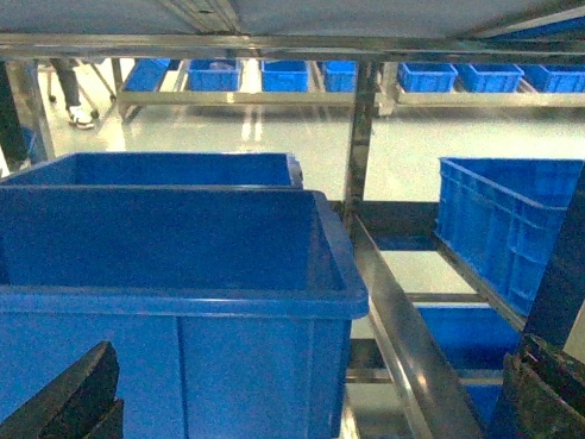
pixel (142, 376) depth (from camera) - 36.2 cm.
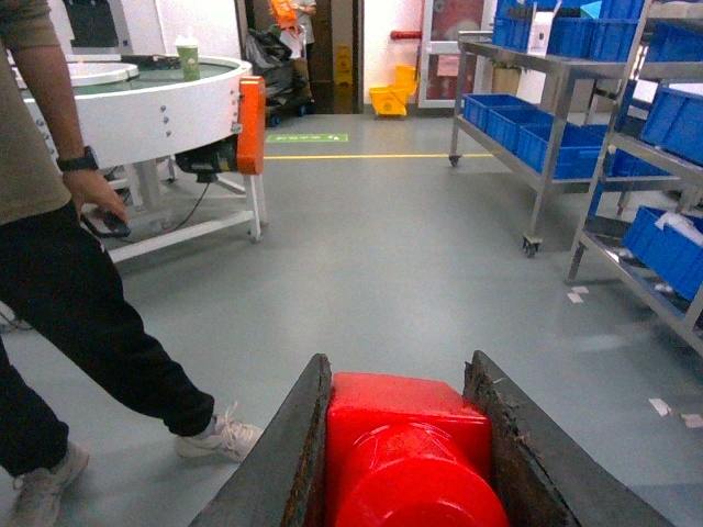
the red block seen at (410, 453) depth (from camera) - 7.1 cm.
